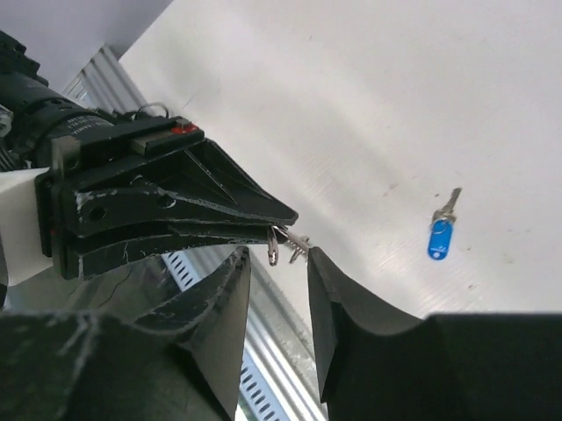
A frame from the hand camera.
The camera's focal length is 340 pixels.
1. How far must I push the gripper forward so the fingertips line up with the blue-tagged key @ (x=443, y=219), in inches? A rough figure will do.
I'd say 7 in.
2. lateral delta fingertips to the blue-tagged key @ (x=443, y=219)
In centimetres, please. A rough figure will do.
Probably 19 cm right.
